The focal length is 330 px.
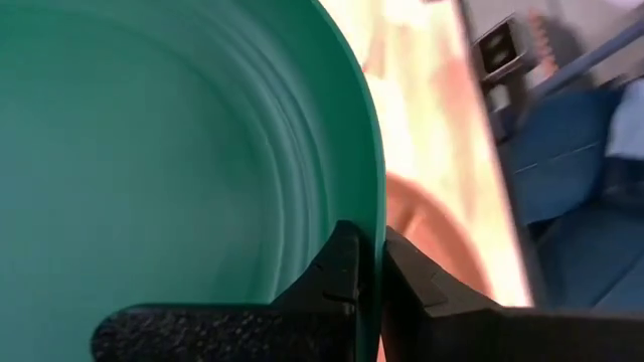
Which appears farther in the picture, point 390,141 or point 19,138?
point 390,141

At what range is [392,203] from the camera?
214 mm

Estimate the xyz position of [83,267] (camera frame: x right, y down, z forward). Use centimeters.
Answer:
(-10.3, 3.6, 13.8)

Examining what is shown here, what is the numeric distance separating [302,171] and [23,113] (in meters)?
0.13

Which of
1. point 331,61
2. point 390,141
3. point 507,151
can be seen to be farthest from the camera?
point 507,151

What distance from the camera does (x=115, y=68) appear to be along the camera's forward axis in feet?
0.50

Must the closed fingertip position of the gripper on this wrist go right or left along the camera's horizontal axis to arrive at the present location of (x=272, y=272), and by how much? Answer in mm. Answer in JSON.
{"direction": "left", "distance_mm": 34}

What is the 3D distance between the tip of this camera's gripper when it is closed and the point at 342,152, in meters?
0.04

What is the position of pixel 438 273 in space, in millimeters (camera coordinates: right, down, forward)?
(25, 19, 71)

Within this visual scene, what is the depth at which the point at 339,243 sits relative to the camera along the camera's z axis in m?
0.09

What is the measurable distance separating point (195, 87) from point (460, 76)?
0.25m

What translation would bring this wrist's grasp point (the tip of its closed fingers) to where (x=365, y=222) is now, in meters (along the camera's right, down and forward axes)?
(0.003, -0.007, -0.005)

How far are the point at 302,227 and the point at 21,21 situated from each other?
0.516 ft

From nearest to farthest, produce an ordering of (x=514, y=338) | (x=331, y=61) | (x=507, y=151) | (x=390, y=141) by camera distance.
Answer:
(x=514, y=338) → (x=331, y=61) → (x=390, y=141) → (x=507, y=151)

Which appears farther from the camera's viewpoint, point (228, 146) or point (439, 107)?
point (439, 107)

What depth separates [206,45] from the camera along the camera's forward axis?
0.494 ft

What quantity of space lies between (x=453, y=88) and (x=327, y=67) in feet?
0.68

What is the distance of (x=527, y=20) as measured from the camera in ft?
0.95

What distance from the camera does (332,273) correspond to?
0.07m

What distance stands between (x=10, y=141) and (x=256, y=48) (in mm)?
114

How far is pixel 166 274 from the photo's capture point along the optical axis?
5.65 inches

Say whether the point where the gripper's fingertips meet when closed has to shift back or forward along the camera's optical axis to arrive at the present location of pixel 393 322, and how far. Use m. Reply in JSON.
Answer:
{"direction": "back", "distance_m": 0.037}

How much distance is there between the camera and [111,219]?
14.4 cm

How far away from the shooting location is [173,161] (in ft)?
0.50

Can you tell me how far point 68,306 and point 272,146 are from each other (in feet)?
0.35

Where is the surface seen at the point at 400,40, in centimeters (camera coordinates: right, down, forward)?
(6.6, -12.6, 28.3)

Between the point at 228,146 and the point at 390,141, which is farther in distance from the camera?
the point at 390,141
